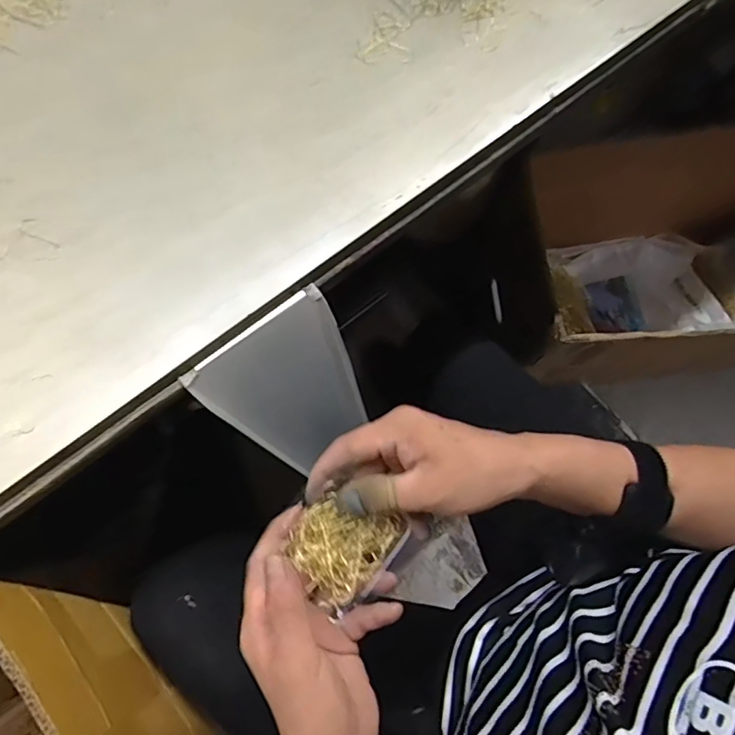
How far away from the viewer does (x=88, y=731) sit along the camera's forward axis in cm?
34.9

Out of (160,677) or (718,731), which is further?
(160,677)

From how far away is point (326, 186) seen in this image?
0.404 m

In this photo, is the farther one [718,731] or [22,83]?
[22,83]

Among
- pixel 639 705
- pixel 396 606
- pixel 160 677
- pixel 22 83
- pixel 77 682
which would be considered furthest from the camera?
pixel 160 677

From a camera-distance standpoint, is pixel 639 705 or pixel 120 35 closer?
pixel 639 705

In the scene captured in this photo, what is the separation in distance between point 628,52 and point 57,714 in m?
0.645

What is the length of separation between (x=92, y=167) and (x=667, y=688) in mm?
497

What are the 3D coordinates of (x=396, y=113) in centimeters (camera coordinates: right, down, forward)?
(2.3, -20.3, 42.2)

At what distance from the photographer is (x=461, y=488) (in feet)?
0.998

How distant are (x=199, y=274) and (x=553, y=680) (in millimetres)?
353

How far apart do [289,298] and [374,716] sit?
0.908 ft

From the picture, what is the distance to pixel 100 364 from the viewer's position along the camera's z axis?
14.71 inches

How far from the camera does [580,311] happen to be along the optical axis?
4.050 feet

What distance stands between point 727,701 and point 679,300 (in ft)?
3.945

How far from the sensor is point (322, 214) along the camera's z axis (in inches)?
15.75

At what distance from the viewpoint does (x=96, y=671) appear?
0.407 metres

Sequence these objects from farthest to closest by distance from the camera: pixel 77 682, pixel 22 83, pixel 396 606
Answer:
pixel 22 83
pixel 77 682
pixel 396 606

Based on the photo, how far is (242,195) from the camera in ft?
1.315

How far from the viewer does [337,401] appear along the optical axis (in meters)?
0.442

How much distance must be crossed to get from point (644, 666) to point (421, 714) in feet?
0.484

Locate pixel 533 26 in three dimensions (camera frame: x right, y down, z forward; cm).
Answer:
(13.9, -28.4, 44.2)

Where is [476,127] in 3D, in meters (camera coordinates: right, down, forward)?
(0.085, -0.188, 0.415)
